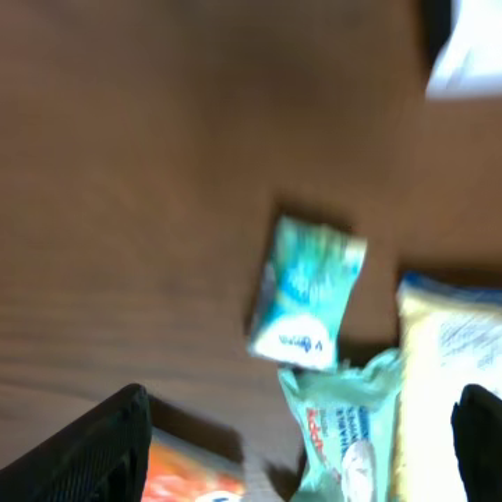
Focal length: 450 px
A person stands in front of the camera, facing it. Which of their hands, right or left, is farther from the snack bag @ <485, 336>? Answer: right
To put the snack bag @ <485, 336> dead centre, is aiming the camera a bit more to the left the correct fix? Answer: no
